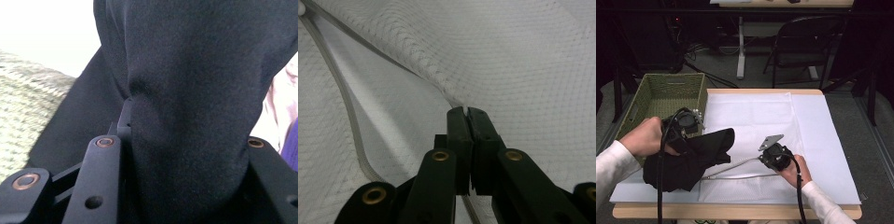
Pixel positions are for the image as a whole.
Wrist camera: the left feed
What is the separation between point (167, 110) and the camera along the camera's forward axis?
2.51 inches

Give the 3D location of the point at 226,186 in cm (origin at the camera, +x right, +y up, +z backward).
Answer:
(2.4, -2.3, -6.1)

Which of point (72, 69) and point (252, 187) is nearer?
point (252, 187)

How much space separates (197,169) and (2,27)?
32.9cm

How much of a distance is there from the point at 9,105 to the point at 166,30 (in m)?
0.304

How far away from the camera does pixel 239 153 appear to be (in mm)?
60

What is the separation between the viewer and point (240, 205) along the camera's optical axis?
2.64 inches

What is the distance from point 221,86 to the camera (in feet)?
0.184

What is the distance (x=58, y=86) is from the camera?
27.9 cm

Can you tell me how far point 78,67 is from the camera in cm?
28.4

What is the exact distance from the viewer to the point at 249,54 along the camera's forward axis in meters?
0.054

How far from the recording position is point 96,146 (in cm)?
8.0

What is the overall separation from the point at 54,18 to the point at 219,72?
0.936 ft

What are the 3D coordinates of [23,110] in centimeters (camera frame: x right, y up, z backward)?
(-17.7, 0.2, -28.9)

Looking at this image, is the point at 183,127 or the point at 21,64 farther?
the point at 21,64

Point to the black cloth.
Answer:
(190, 93)

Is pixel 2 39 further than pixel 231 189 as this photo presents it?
Yes

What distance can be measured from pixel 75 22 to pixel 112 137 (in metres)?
0.243
